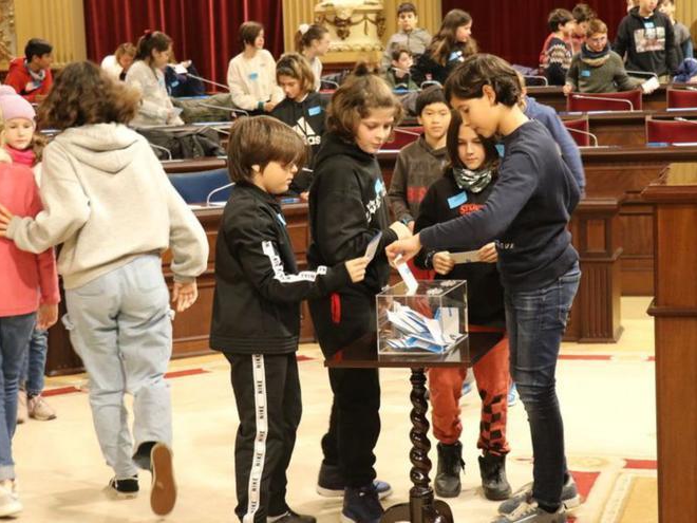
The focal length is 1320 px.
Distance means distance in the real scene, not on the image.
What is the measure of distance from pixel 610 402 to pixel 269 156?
7.85 feet

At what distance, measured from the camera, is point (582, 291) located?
6.80 meters

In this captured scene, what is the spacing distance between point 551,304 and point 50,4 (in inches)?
568

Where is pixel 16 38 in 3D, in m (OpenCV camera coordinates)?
(-4.16, -2.79, 16.64)

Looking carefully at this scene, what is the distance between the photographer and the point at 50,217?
4.14 m

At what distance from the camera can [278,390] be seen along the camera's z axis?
12.5 feet

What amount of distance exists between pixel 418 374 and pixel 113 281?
1.15 m

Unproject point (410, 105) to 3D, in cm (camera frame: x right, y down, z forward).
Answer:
(50, -126, 1061)

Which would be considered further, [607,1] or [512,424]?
[607,1]

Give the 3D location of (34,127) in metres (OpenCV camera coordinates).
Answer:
(-1.24, -0.53, 5.24)

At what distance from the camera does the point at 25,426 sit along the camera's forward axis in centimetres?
563

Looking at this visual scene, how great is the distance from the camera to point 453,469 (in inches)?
172

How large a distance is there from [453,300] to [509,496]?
1.12 meters

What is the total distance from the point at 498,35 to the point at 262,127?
584 inches

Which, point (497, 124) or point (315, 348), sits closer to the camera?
point (497, 124)

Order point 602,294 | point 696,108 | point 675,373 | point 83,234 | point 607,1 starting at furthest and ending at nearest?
point 607,1 > point 696,108 > point 602,294 > point 83,234 > point 675,373

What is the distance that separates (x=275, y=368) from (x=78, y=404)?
96.6 inches

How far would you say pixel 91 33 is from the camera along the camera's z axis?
17.5 meters

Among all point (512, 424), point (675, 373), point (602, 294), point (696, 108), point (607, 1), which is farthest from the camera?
point (607, 1)

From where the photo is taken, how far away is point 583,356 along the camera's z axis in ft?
21.2

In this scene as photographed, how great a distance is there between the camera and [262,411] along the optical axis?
378 cm

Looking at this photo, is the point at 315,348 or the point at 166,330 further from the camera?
the point at 315,348

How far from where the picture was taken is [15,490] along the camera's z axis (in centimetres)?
452
